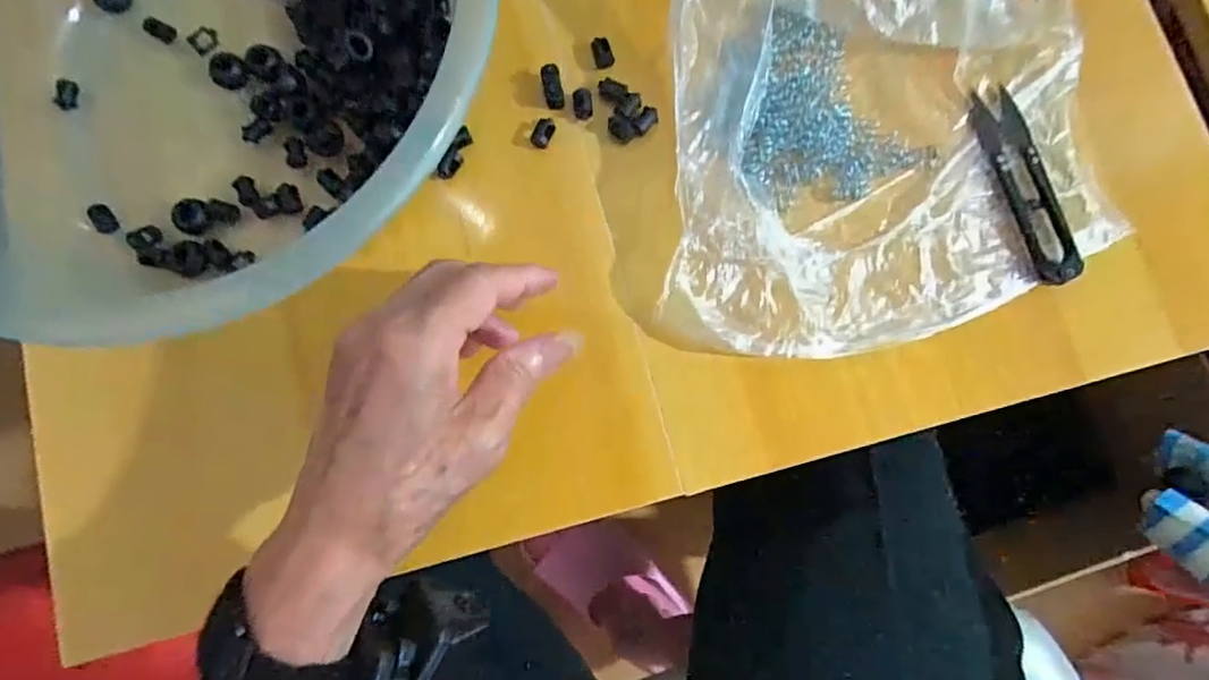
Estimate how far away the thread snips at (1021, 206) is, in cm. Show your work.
Endpoints: (976, 92), (1060, 285)
Actual size ≈ 10.1 cm
Size in the image = √((1060 - 976)² + (285 - 92)²) = 210 px
Focal length ≈ 650 px
Distance from the camera = focal length · actual size / size in the image = 650 · 10.1 / 210 = 31.3 cm
